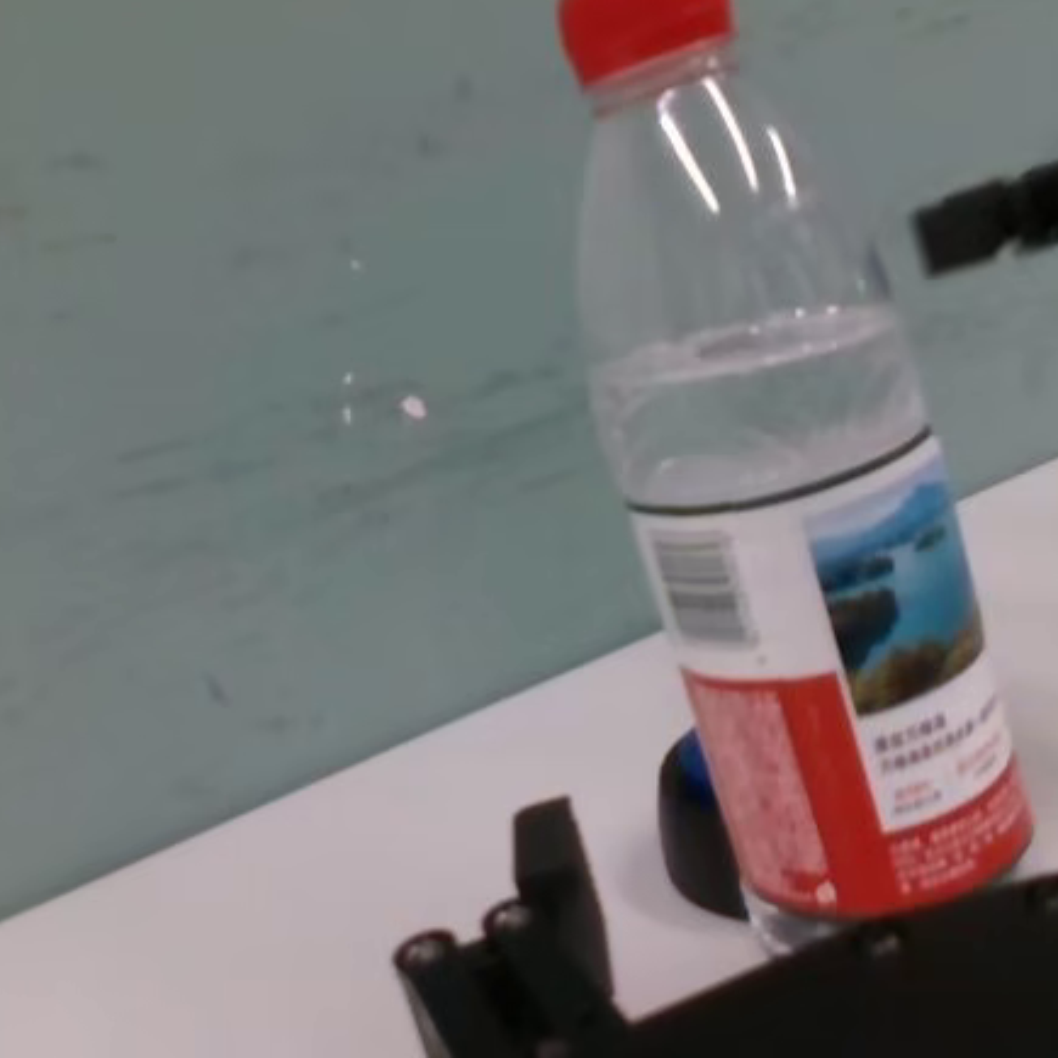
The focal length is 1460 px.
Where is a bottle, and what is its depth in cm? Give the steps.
Position in the image: (752, 375)
Edge pixels: (619, 482), (918, 388)
Size in the image = √((918 - 619)² + (482 - 388)²) = 313 px
Real size ≈ 6.1 cm
Distance from the camera = focal length × real size / size in the image = 1460 × 6.1 / 313 = 28.5 cm
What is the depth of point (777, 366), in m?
0.274
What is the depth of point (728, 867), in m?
0.378
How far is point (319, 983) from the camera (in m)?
0.413
